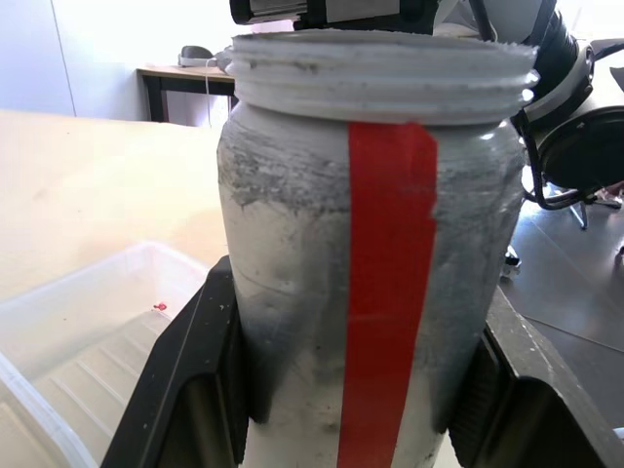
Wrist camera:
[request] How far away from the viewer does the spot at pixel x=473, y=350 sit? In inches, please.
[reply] 2.5
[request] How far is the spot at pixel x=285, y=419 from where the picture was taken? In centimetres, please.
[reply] 6.7
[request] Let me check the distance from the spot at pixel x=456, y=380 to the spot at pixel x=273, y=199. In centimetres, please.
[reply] 4.3
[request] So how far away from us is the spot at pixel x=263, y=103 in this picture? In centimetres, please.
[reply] 5.6
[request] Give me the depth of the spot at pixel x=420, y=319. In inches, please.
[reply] 2.2
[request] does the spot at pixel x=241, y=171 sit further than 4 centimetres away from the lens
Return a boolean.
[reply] true
